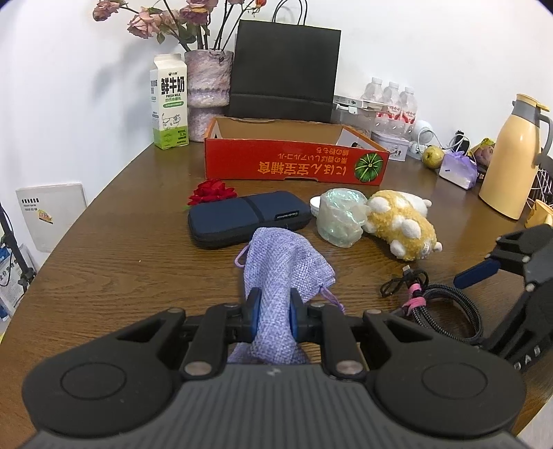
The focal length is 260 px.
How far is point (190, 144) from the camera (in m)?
0.592
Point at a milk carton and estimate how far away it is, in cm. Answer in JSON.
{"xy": [168, 78], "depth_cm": 46.7}
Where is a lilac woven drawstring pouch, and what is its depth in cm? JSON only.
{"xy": [281, 262], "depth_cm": 15.8}
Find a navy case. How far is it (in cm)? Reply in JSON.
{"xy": [223, 223], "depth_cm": 26.6}
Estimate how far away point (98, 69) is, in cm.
53.3
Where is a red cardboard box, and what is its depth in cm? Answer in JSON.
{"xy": [242, 149], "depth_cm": 38.7}
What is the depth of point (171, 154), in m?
0.523
